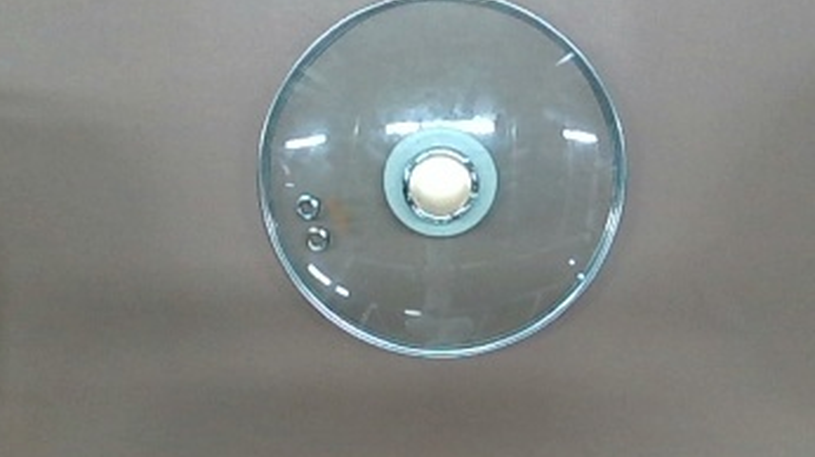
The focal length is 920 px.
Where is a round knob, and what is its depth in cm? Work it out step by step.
Location: (439, 182)
Edges: (416, 209), (465, 161)
Apparent size = √((465 − 416)² + (209 − 161)²) = 69 px
True size ≈ 4.4 cm
Distance = focal length × true size / apparent size = 920 × 4.4 / 69 = 58.7 cm
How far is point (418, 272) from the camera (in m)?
0.61
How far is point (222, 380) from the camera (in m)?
0.61
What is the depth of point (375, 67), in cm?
60.3
